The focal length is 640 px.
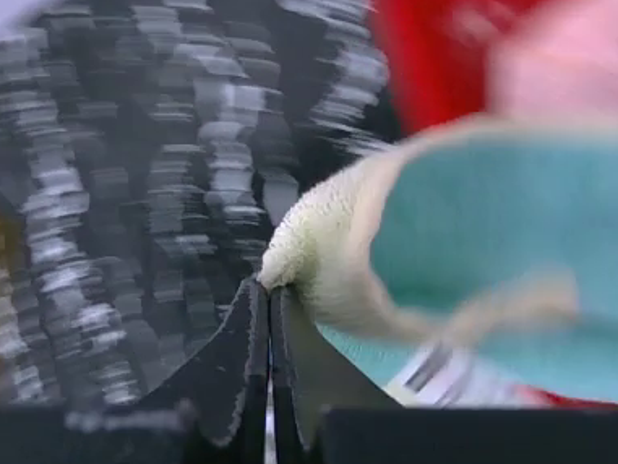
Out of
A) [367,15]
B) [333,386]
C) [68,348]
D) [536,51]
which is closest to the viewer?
[333,386]

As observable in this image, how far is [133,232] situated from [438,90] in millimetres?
296

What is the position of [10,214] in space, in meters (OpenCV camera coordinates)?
(-0.300, -0.017, 0.623)

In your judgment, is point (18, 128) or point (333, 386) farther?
point (18, 128)

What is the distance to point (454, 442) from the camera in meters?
0.03

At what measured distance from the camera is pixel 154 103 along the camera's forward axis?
1.778ft

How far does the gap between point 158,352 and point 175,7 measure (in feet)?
0.98

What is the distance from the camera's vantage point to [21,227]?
2.025 ft

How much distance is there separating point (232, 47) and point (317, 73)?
7.9 cm

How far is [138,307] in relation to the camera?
0.56 m

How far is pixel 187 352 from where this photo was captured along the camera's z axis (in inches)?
21.46

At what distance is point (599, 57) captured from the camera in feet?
1.26

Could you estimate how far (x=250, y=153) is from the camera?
508mm

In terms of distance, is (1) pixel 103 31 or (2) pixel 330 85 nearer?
(2) pixel 330 85

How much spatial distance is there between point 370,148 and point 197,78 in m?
0.16

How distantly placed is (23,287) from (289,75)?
34.9 cm

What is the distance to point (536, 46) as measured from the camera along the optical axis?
40.2 cm

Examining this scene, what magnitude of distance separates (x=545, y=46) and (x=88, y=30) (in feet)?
1.29

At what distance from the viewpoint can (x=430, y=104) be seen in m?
0.40

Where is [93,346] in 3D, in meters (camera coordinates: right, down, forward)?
(-0.202, 0.107, 0.589)

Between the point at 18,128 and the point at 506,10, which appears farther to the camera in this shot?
the point at 18,128

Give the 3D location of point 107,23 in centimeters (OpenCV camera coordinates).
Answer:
(-18.2, -18.8, 55.7)

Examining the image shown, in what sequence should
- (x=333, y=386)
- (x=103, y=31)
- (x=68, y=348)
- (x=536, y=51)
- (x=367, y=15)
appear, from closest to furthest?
(x=333, y=386)
(x=536, y=51)
(x=367, y=15)
(x=103, y=31)
(x=68, y=348)
